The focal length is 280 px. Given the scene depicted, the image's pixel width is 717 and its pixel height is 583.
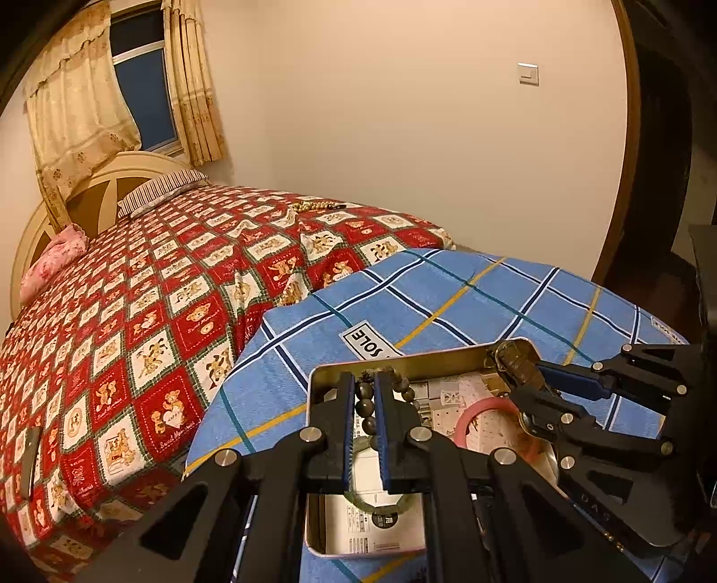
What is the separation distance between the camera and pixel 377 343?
285 mm

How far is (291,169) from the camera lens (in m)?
1.910

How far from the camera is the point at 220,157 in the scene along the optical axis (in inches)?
64.27

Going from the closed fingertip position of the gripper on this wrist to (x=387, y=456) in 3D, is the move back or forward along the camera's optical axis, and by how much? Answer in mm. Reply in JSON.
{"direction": "back", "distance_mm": 62}

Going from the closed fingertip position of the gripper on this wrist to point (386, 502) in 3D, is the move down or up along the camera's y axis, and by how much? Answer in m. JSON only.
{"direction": "down", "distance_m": 0.108}

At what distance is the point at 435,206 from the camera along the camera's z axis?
1.332 meters

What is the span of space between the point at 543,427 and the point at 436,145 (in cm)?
133.7

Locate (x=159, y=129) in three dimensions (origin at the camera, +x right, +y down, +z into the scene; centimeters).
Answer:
(-144.9, -128.9, 125.9)

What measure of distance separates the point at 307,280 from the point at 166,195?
4.949 ft

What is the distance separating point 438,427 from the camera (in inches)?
8.23

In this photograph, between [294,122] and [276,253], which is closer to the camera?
[276,253]

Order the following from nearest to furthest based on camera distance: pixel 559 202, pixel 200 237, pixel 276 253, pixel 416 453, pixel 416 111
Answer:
pixel 416 453, pixel 276 253, pixel 200 237, pixel 559 202, pixel 416 111

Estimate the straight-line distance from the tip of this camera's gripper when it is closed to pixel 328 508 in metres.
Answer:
0.120

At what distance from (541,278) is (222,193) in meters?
1.241

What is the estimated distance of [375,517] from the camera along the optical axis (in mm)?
158

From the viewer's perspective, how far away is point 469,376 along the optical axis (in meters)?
0.243

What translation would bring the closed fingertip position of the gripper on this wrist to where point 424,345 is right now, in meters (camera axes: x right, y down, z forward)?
(0.066, 0.002, 0.148)

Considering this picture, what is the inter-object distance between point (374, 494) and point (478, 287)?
0.265 meters

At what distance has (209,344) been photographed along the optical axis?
315 millimetres

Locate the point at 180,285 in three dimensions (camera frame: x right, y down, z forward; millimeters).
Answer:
(-328, -42, 424)

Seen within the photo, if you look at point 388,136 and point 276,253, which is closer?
point 276,253

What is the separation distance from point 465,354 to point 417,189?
1.321 meters

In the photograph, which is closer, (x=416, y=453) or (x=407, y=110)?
(x=416, y=453)

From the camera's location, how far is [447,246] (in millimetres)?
545

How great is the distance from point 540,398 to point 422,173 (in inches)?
54.15

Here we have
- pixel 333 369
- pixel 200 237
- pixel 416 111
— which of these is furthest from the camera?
pixel 416 111

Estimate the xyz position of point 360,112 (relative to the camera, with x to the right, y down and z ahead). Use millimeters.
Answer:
(-4, -1088, 1250)
